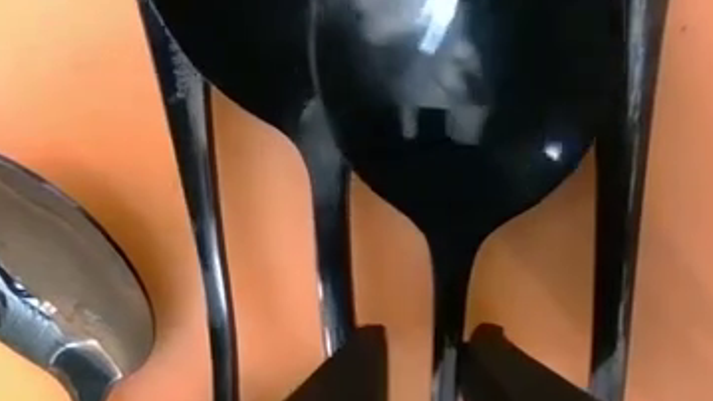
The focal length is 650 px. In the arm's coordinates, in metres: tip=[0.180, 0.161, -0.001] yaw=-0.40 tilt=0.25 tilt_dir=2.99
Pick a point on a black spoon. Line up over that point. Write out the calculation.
Black spoon: at (445, 62)
Where the gripper would land: (427, 344)
Error right in the image ≈ 0.001 m
Error up in the image ≈ 0.049 m
Image right, in the arm's axes = (cos(yaw), sin(yaw)) = (cos(-0.40), sin(-0.40)) = (0.921, -0.389)
Image up, in the arm's axes = (-sin(yaw), cos(yaw)) = (0.389, 0.921)
Move = error right × image right + error up × image up = 0.001 × (0.921, -0.389) + 0.049 × (0.389, 0.921) = (0.020, 0.045) m
Target = tip + move = (0.180, 0.161) + (0.020, 0.045) = (0.200, 0.206) m
Distance to move = √(0.020² + 0.045²) = 0.049 m
Already lined up (within 0.02 m)? 0.049 ≥ 0.02, so no
